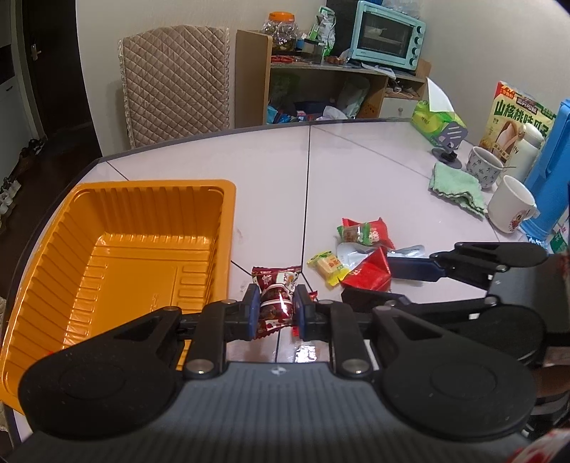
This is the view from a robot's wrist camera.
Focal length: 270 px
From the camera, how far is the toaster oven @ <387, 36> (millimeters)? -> about 972 millimeters
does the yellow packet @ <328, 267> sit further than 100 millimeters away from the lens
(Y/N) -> Y
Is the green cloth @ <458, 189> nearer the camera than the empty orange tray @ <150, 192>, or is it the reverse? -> the empty orange tray
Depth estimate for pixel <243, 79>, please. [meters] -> about 1.052 meters
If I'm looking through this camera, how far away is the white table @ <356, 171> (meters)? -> about 0.453 meters
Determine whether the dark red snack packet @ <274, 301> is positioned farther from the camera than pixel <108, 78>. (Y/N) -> N
